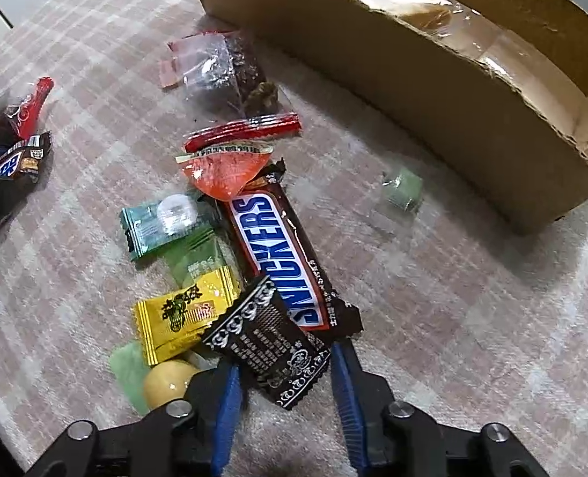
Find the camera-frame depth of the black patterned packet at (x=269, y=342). 10.3 centimeters
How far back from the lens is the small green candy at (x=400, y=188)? 13.1 centimeters
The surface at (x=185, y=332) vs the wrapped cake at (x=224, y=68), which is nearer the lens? the surface at (x=185, y=332)
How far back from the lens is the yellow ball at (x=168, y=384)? 10.3 centimeters
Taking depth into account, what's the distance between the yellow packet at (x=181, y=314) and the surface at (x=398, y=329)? 8.5 centimeters
